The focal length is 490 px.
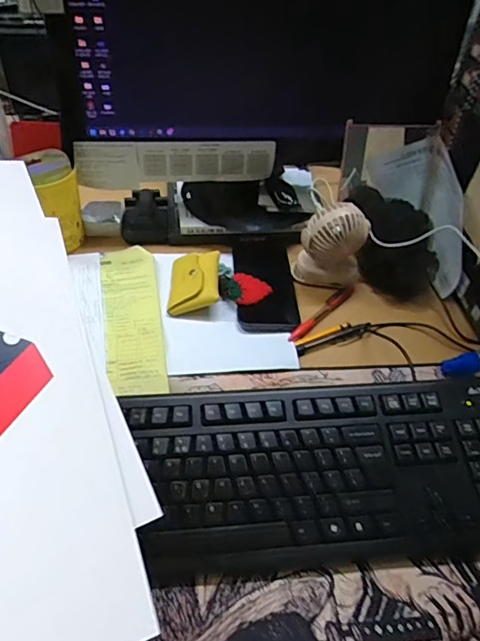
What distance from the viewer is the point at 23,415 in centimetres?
31.8

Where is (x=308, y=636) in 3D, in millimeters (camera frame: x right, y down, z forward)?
(51, 237, 365)

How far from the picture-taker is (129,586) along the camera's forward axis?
29.3 cm

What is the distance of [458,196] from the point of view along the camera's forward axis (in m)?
0.599

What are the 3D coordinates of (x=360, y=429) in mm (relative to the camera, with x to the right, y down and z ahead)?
(108, 98, 442)

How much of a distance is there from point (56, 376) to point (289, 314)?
0.405 m

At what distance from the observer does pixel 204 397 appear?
1.471ft

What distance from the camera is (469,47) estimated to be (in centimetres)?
59.3

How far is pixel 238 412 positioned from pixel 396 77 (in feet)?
1.917

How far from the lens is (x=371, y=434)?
1.447 feet

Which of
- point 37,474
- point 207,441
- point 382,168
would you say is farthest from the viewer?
point 382,168

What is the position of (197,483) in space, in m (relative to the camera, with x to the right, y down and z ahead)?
(-0.035, 0.135, 0.404)

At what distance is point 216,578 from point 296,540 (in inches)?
2.79

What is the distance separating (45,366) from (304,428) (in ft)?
0.745

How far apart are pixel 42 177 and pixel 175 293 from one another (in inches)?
8.46

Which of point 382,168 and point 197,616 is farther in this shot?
point 382,168

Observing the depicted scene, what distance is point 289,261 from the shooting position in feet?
2.202

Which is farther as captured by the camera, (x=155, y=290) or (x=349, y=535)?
(x=155, y=290)

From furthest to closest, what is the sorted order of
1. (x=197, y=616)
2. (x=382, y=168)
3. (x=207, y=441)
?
(x=382, y=168) > (x=207, y=441) > (x=197, y=616)

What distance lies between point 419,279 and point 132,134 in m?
0.407

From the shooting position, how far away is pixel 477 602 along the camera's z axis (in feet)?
1.287

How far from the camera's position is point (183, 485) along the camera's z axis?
402mm

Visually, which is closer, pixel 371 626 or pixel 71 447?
pixel 71 447
